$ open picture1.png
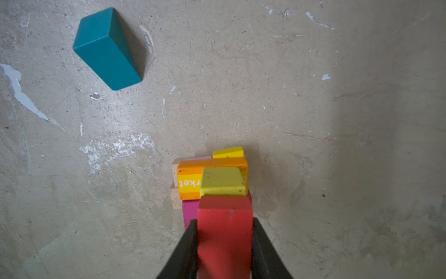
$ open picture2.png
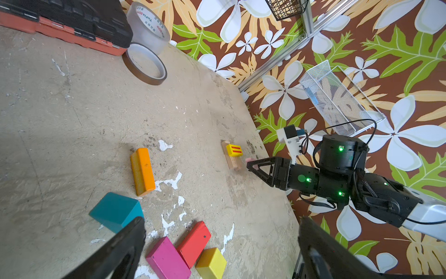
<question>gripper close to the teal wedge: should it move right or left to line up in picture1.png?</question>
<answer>left</answer>
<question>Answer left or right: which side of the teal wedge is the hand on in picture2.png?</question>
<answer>right</answer>
